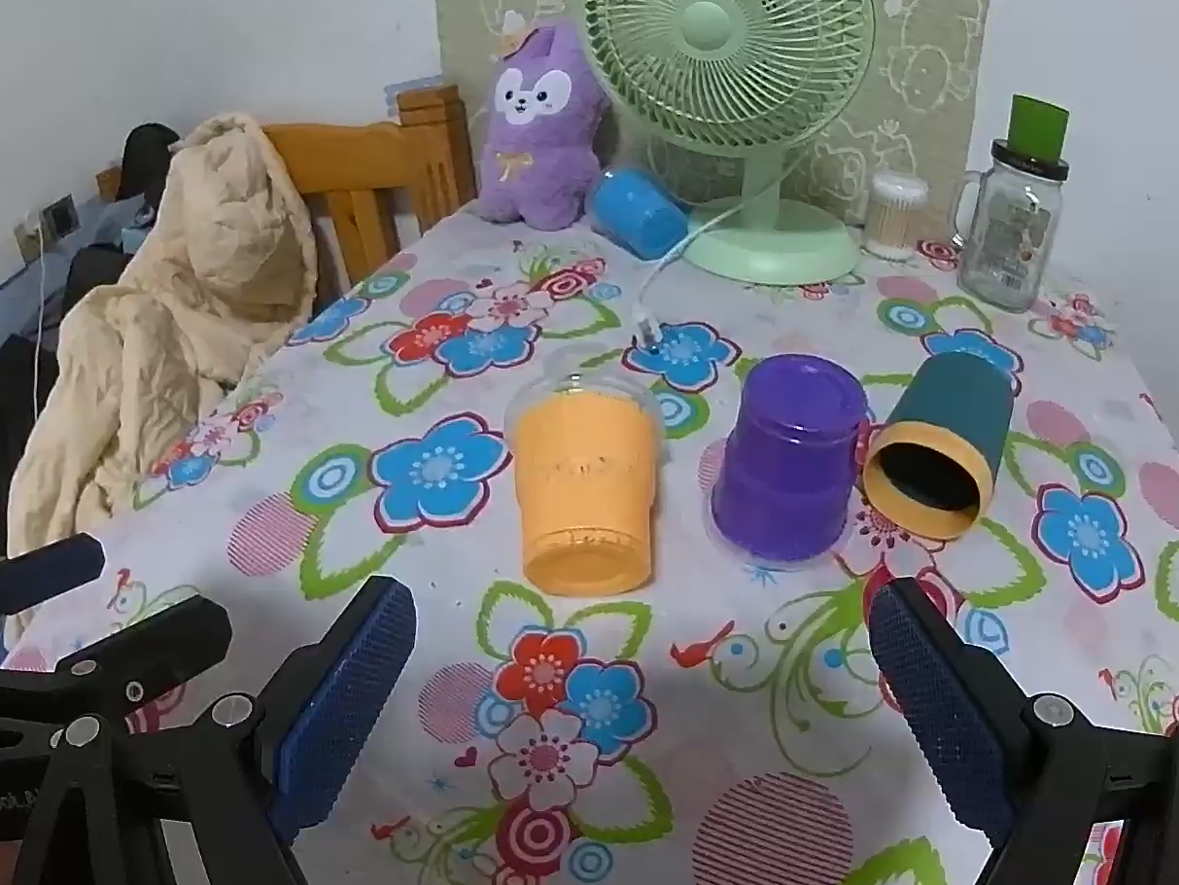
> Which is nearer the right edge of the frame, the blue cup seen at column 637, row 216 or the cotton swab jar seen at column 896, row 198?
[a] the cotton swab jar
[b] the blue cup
a
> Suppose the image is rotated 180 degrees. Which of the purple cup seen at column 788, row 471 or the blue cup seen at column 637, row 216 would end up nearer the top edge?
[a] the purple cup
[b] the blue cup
a
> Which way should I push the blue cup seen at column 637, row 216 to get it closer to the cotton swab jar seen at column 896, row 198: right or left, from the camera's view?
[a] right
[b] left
a
